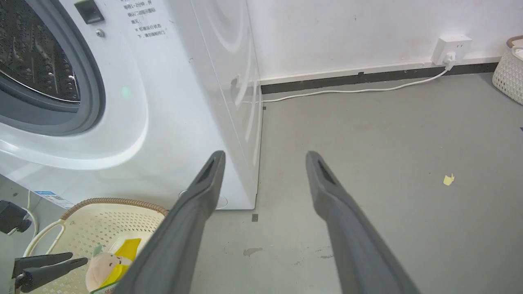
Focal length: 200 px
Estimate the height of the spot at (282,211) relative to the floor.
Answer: 0.0 cm
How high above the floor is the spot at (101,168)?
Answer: 24.1 cm
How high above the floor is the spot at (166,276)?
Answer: 45.6 cm
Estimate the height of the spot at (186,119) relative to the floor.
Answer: 34.4 cm
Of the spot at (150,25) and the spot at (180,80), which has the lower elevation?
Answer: the spot at (180,80)
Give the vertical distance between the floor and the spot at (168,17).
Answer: 46.7 cm
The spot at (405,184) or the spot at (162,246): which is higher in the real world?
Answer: the spot at (162,246)
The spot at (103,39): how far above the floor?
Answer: 45.5 cm
